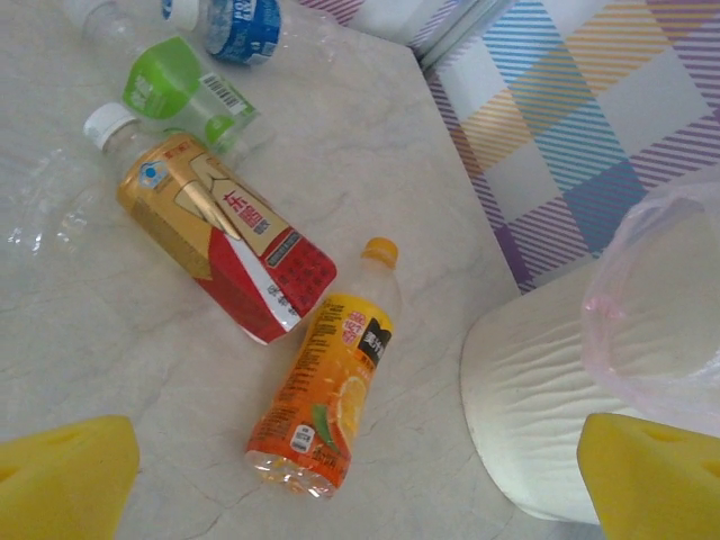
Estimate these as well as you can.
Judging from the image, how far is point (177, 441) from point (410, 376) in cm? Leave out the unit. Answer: 20.7
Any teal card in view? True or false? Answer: false
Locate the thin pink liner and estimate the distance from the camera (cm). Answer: (664, 315), 28.8 centimeters
